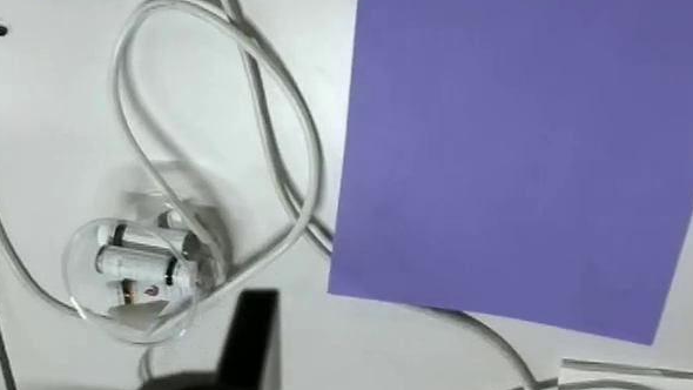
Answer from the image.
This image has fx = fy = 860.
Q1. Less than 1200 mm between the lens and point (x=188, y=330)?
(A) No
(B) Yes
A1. B

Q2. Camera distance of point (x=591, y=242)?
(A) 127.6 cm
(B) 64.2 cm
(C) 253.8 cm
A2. B

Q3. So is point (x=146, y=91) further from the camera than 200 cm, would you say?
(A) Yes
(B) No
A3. B

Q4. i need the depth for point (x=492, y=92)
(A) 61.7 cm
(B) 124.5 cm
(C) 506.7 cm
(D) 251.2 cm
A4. A

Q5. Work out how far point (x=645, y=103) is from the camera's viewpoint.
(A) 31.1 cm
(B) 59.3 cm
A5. B

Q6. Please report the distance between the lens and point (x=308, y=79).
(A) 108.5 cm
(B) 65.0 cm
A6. B

